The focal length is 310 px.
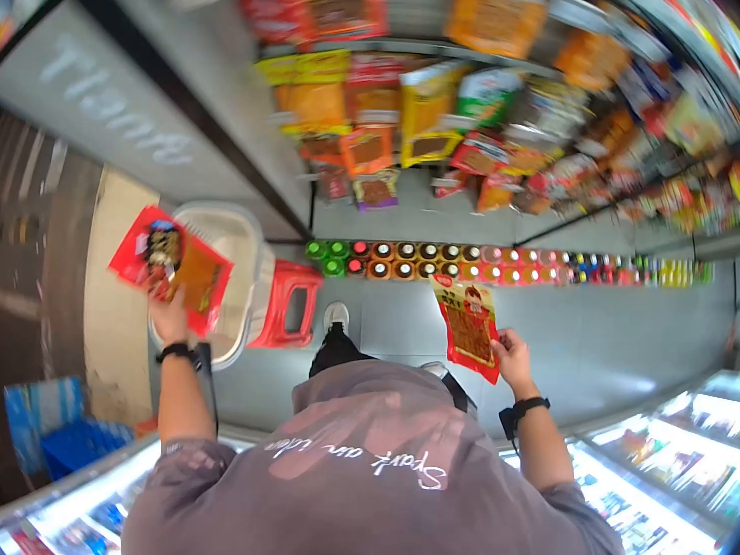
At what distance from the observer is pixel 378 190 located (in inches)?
48.04

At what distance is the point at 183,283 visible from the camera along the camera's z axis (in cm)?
53.5

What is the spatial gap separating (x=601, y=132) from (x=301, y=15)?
0.828m

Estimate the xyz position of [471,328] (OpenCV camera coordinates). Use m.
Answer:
(0.223, 0.111, 0.640)

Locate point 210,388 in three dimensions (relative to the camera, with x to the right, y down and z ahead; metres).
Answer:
(-0.282, 0.203, 0.472)

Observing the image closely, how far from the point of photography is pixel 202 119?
14.44 inches

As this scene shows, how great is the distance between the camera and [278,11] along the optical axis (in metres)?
0.380

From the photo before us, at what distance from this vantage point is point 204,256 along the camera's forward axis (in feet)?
2.021

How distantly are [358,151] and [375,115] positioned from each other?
49.6cm

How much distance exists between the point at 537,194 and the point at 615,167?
0.460 metres

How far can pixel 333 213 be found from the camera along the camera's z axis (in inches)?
50.73

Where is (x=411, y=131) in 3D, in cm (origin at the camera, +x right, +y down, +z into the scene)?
(11.5, -38.2, 74.0)

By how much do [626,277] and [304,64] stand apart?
6.058 ft

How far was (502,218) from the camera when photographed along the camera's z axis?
49.53 inches

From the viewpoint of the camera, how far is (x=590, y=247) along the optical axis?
125.4 cm

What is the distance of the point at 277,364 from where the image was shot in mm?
1538

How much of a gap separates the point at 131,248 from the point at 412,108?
0.675 metres
